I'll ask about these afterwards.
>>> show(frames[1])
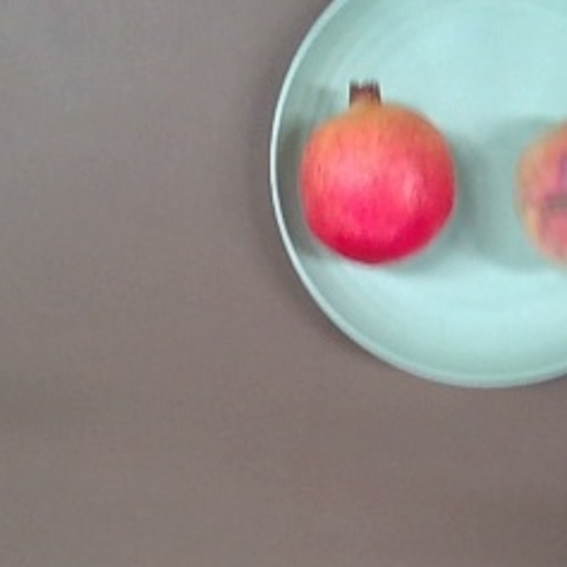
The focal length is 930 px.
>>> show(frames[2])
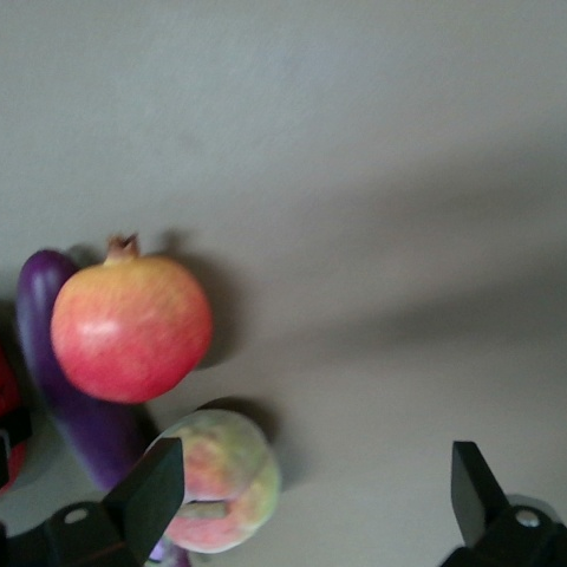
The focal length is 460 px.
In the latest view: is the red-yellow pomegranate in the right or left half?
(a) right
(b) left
(b)
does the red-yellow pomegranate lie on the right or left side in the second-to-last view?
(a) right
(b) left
(a)
